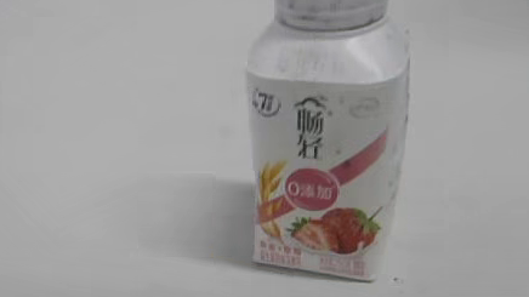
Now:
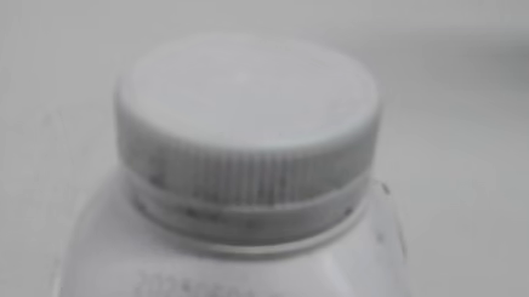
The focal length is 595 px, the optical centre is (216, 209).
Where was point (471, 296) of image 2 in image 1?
[499, 154]
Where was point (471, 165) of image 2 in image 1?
[527, 80]
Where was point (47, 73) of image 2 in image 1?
[213, 24]
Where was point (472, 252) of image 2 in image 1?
[509, 131]
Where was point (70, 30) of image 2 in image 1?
out of view
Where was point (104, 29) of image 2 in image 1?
out of view
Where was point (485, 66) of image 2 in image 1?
out of view
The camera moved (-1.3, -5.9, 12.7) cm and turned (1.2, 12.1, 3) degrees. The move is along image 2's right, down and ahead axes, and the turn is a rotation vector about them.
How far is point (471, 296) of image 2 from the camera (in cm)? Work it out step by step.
Match in image 1: (499, 154)
Lens distortion: small
Without the rotation = (499, 154) rotated by (-1.2, -12.1, -3) degrees = (354, 160)
Parallax in y = 160 - 296 = -136 px
Pixels from centre = 160 - 209 = -49 px
Depth = (focal length · move down - pixels from centre · move ahead) / parallax = (595 · (-5.9) - (-49) · 12.7) / (-136) = (-3510.5 - (-622.3)) / (-136) = -2888.2 / (-136) = 21.2 cm
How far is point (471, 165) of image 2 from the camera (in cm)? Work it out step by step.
Match in image 1: (527, 80)
Lens distortion: small
Without the rotation = (527, 80) rotated by (-1.2, -12.1, -3) degrees = (374, 91)
Parallax in x = 374 - 471 = -97 px
Pixels from centre = 374 - 216 = 158 px
Depth = (focal length · move right - pixels from centre · move ahead) / parallax = (595 · (-1.3) - 158 · 12.7) / (-97) = (-773.5 - 2006.6) / (-97) = -2780.1 / (-97) = 28.7 cm
